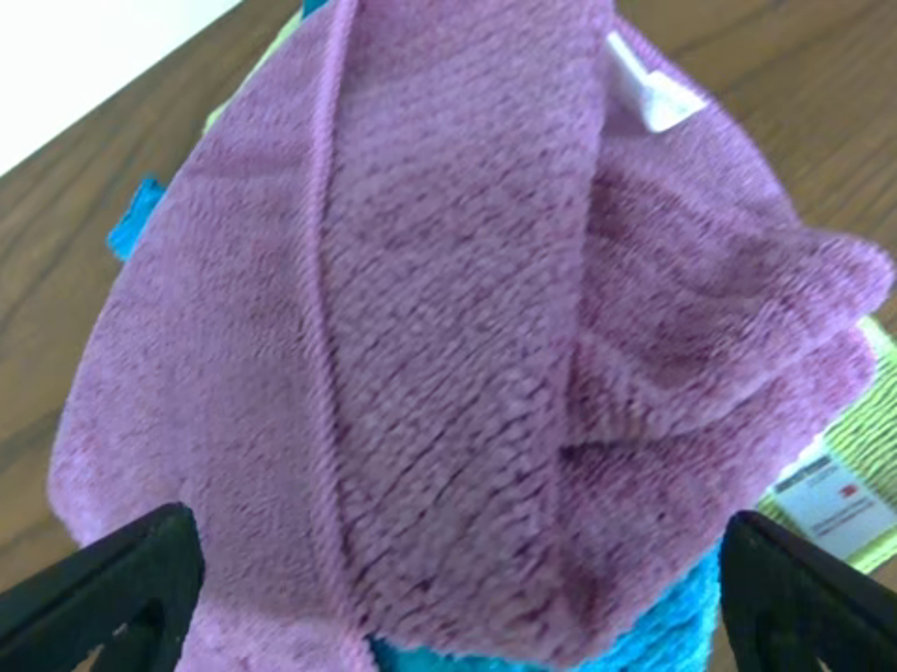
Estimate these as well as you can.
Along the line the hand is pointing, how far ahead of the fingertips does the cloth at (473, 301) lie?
About 1.5 inches
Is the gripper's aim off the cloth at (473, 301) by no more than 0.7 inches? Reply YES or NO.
NO
